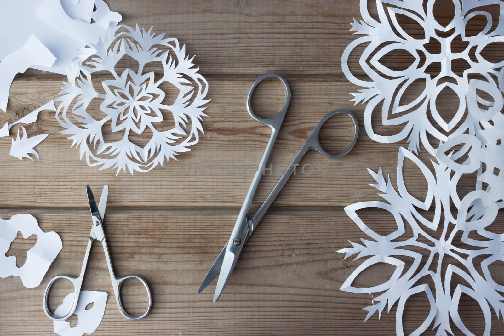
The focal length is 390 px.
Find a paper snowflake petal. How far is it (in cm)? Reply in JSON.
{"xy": [25, 145], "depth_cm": 27.0}
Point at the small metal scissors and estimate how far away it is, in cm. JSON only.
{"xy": [250, 224], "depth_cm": 25.6}
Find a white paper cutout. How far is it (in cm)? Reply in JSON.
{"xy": [133, 101], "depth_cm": 26.7}
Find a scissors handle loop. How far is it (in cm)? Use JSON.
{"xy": [280, 115], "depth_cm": 26.5}
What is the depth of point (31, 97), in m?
0.274
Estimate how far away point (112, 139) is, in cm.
26.9
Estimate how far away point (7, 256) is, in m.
0.266
